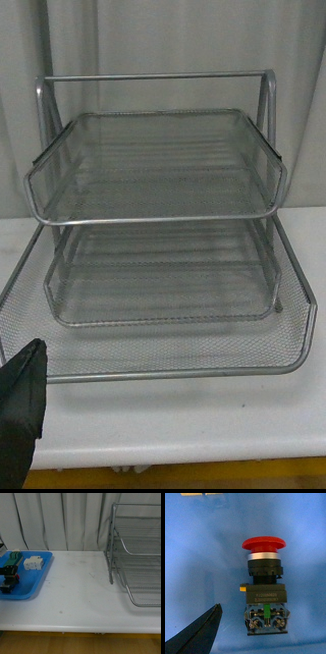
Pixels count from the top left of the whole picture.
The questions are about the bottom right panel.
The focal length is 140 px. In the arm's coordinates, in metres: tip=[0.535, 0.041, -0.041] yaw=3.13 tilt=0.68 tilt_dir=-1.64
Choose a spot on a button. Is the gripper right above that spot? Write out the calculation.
Button: pixel (265, 592)
Going straight down, the gripper lands at: (272, 605)
Error right in the image ≈ -0.006 m
Error up in the image ≈ 0.010 m
Image right, in the arm's axes = (cos(yaw), sin(yaw)) = (cos(3.13), sin(3.13)) = (-1.000, 0.012)
Image up, in the arm's axes = (-sin(yaw), cos(yaw)) = (-0.012, -1.000)
Move = error right × image right + error up × image up = -0.006 × (-1.000, 0.012) + 0.010 × (-0.012, -1.000) = (0.006, -0.010) m
Target = tip + move = (0.535, 0.041) + (0.006, -0.010) = (0.541, 0.031) m
Distance to move = √(0.006² + (-0.010)²) = 0.012 m
Lined up (within 0.02 m)? 0.012 < 0.02, so yes
